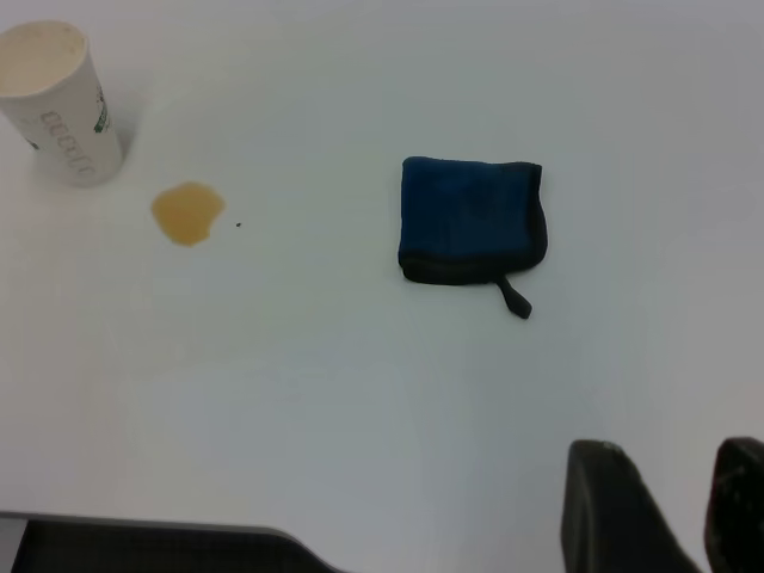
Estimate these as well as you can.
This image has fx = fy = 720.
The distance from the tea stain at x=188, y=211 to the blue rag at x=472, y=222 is 239 mm.
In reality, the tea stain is 57 mm wide.
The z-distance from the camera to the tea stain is 615 mm.
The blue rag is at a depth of 568 mm.
